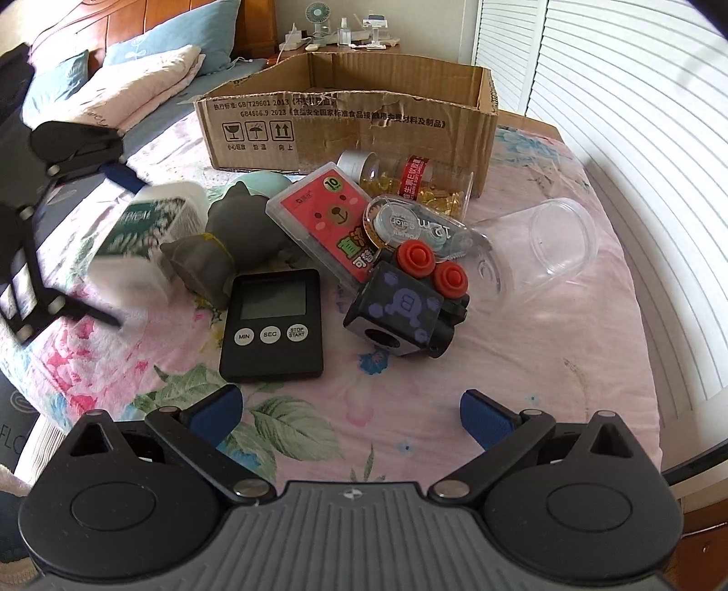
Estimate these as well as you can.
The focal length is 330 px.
<question>I wonder if the grey toy @ (228, 237) is further away from the camera than point (331, 118). (yes/no)</question>
<answer>No.</answer>
<question>I want to know how far point (100, 132) is from the camera. Report lengths in m. A rough figure will do. Tell me briefly.</question>
<answer>The range from the camera to point (100, 132) is 0.18 meters.</answer>
<question>Estimate the true distance between point (243, 207) and the grey toy @ (228, 237). Report lengths in m. A rough figure will do. Tell me briefly.</question>
<answer>A string stretched from point (243, 207) to the grey toy @ (228, 237) would measure 0.02 meters.</answer>
